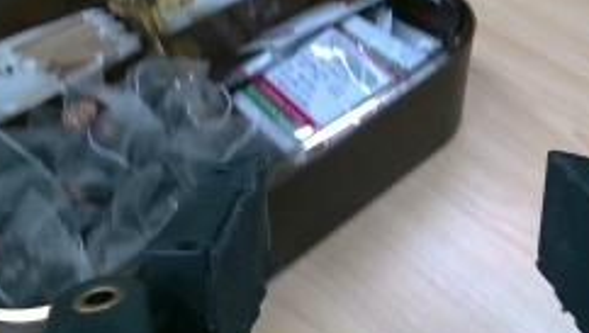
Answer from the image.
### what is the distance from camera to the surface at (407, 1) minus the distance to the surface at (553, 300)
Spell it out.
Seven centimetres

### Does the gap between the lens and the surface at (363, 212) exceed 50 centimetres? True or false?
False

### Which sits closer to the camera, the surface at (125, 319) or the surface at (444, 23), in this frame?
The surface at (125, 319)

### What's the range from the camera to the surface at (298, 78)? Spell it out.
Twenty-six centimetres

### Quick one: depth of the surface at (35, 147)? Spell it out.
Twenty-five centimetres

### Measure the surface at (35, 147) to the surface at (363, 212), straight line. Spell it out.
Fifteen centimetres

### Judging from the image, how far is the surface at (125, 319) from the surface at (444, 23)? Spell it out.
Twenty-five centimetres

### Say how far the surface at (298, 78) is from the surface at (407, 1). Spell it out.
Nine centimetres

